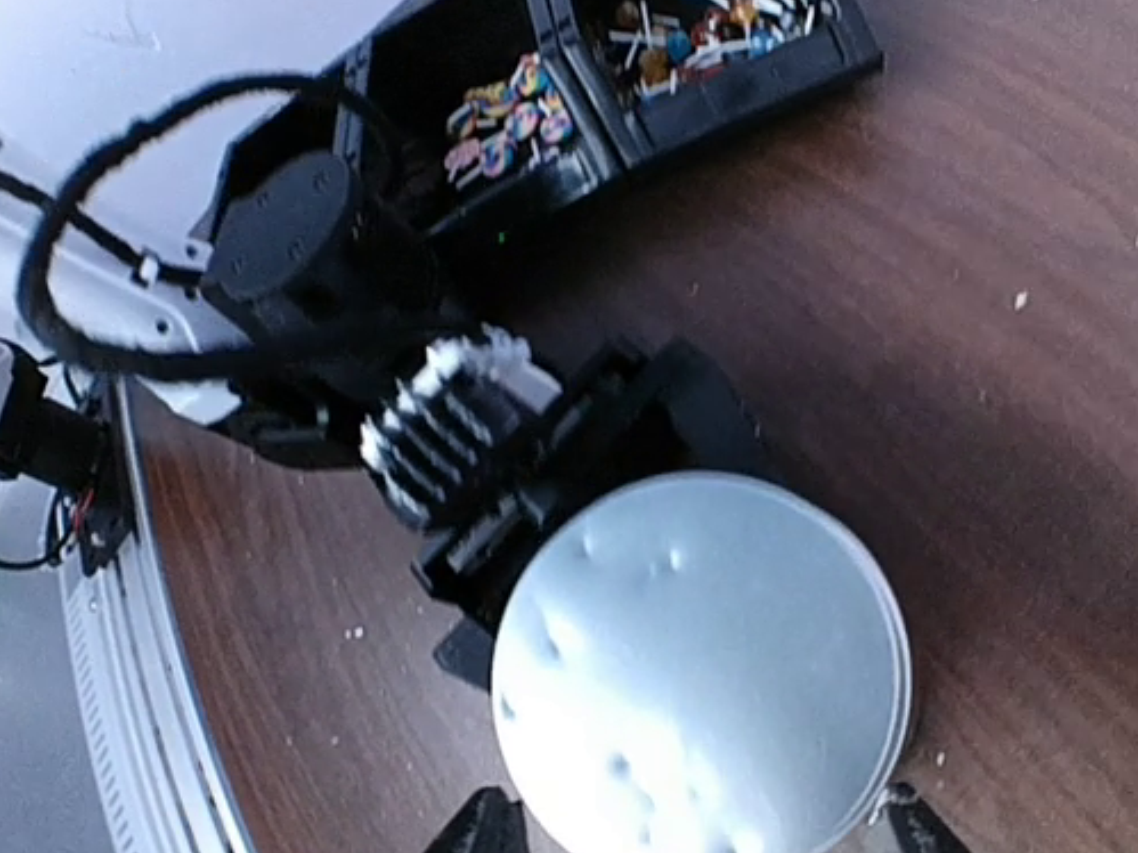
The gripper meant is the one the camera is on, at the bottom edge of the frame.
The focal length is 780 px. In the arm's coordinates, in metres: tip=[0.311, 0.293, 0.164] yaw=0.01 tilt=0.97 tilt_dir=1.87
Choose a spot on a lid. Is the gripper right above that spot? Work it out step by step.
Lid: at (701, 676)
Spot straight below the gripper: (779, 814)
Gap right in the picture: about -0.013 m
Gap up in the picture: about 0.026 m
Picture right, in the arm's axes = (cos(yaw), sin(yaw)) = (cos(0.01), sin(0.01)) = (1.000, 0.010)
Picture up, in the arm's axes = (-sin(yaw), cos(yaw)) = (-0.010, 1.000)
Move = gap right * picture right + gap up * picture up = -0.013 * (1.000, 0.010) + 0.026 * (-0.010, 1.000) = (-0.013, 0.026) m
Target = tip + move = (0.311, 0.293) + (-0.013, 0.026) = (0.298, 0.319) m
Length of the move = sqrt((-0.013)^2 + 0.026^2) = 0.029 m
Lined up (within 0.02 m)? 0.029 >= 0.02, so no
